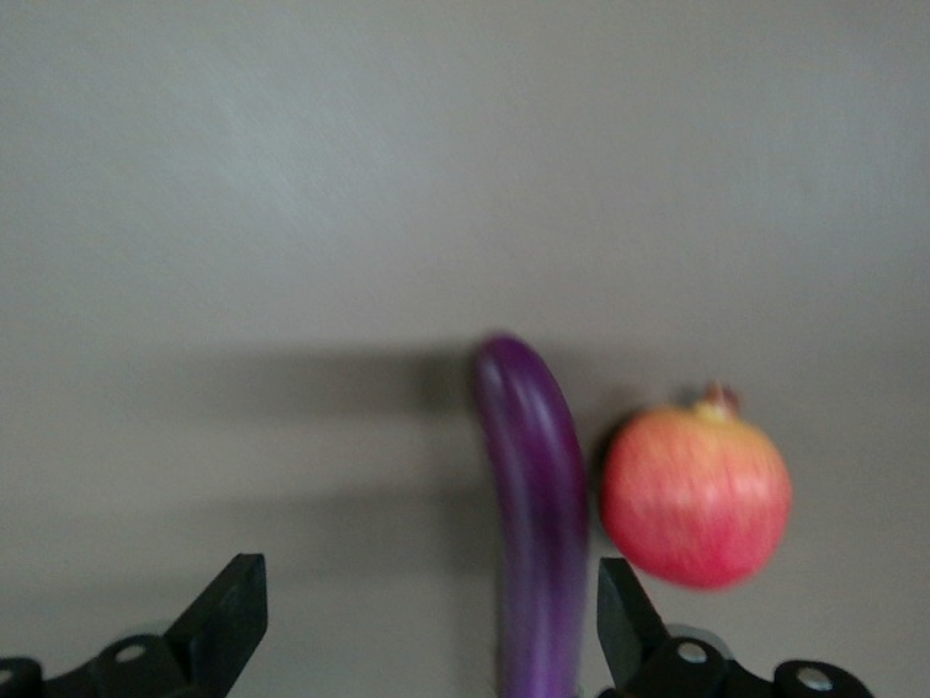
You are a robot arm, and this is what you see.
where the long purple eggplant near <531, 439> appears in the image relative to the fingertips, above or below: above
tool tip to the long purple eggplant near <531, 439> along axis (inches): 3.0
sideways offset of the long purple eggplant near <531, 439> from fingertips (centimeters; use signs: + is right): +3.6
